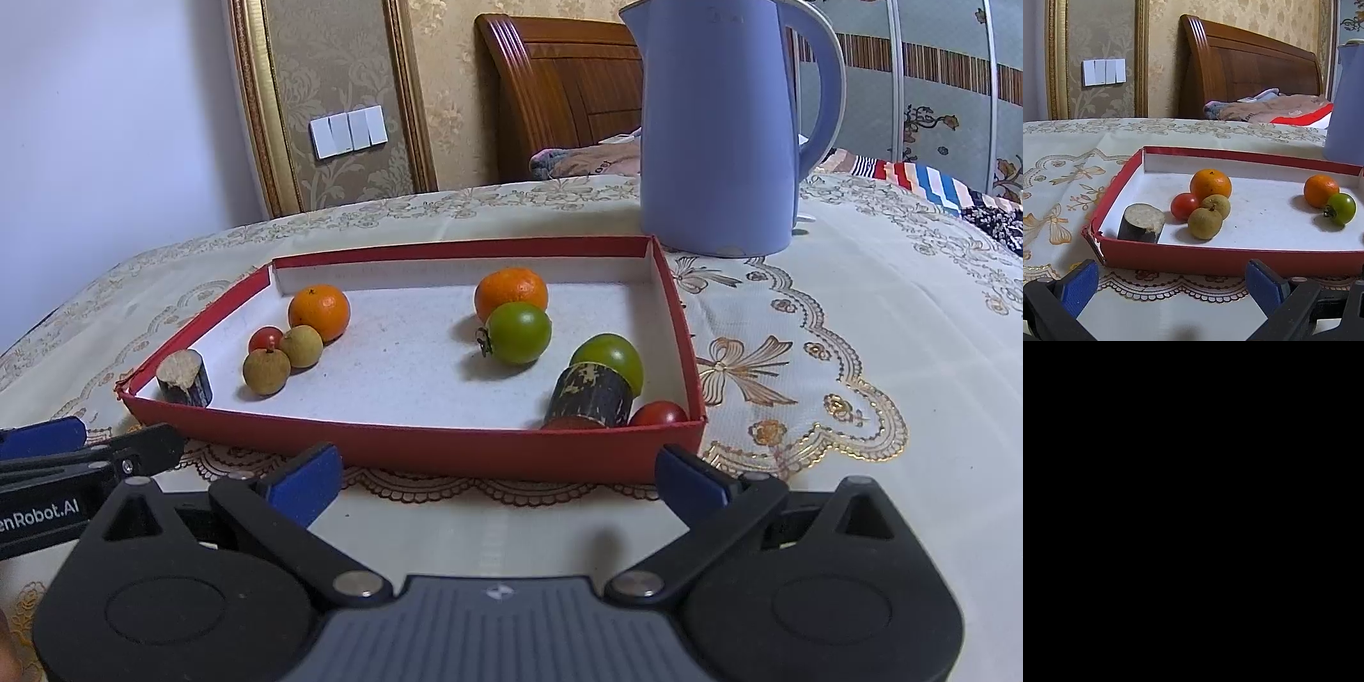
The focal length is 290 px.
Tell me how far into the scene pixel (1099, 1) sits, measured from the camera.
85.5 cm
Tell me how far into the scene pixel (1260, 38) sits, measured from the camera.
166.2 cm
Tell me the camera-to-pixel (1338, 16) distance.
302.7 cm
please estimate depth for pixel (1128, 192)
30.7 cm
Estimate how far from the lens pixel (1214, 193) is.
29.3 cm
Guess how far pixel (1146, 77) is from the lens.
111.1 cm
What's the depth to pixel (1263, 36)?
168.0 cm
